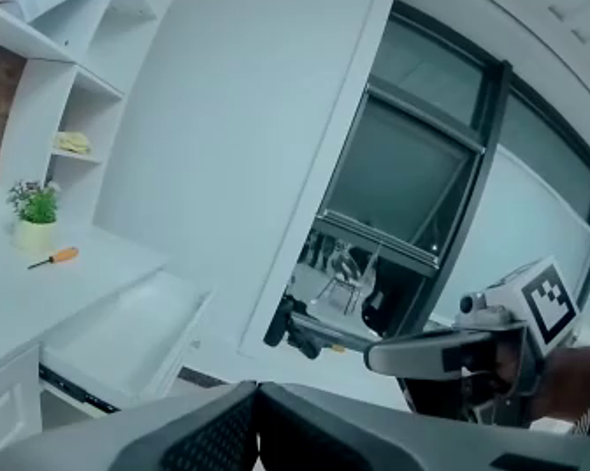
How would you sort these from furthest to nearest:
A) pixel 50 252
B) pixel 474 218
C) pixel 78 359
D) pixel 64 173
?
pixel 474 218, pixel 64 173, pixel 50 252, pixel 78 359

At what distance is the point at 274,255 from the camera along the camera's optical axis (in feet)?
4.016

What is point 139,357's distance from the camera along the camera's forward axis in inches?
20.08

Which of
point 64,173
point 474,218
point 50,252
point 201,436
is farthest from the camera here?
point 474,218

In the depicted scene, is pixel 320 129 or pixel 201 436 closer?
pixel 201 436

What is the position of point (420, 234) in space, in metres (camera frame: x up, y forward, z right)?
(0.011, 1.688, 0.817)

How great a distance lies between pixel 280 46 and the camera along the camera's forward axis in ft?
3.624

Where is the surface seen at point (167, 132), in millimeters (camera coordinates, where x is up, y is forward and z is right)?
(485, 1098, -573)

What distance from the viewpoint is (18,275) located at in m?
0.366

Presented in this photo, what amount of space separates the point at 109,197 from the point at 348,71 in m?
1.294

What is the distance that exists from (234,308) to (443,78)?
1.984 meters

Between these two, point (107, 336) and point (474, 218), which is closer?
point (107, 336)

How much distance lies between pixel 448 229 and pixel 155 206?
1.679 meters

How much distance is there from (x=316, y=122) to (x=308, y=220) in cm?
44.8

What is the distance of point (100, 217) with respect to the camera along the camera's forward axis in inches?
43.68

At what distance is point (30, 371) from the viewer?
27.0cm

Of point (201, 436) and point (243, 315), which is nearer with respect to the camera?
point (201, 436)

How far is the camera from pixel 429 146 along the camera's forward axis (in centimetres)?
160.1

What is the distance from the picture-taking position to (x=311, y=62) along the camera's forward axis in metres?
1.131

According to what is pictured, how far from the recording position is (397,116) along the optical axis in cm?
154.4

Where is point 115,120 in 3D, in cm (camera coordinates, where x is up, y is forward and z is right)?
(42.3, 77.5, -62.2)

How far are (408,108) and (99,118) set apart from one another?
1565mm

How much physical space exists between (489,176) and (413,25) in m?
1.125
